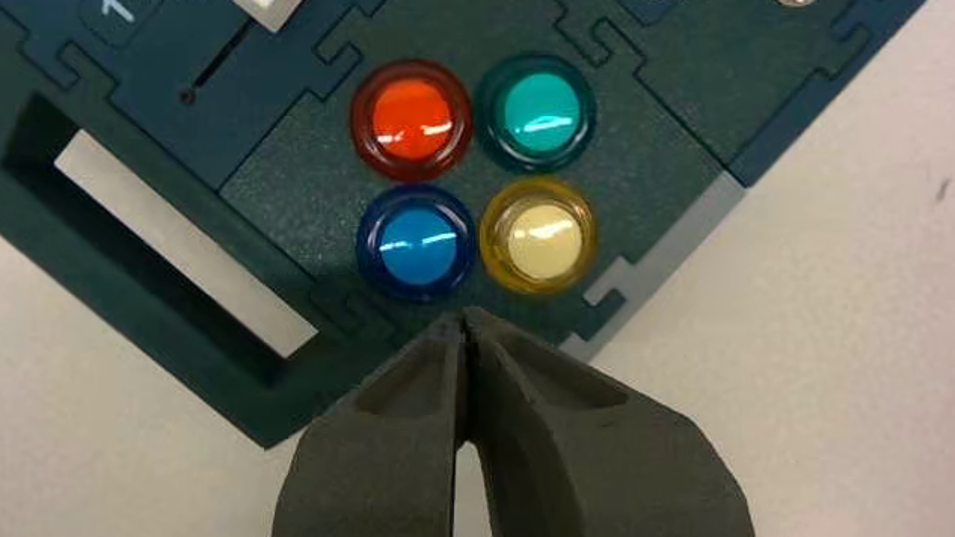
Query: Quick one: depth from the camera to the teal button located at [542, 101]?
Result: Around 0.170 meters.
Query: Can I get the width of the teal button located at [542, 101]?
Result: Something like 0.020 meters.
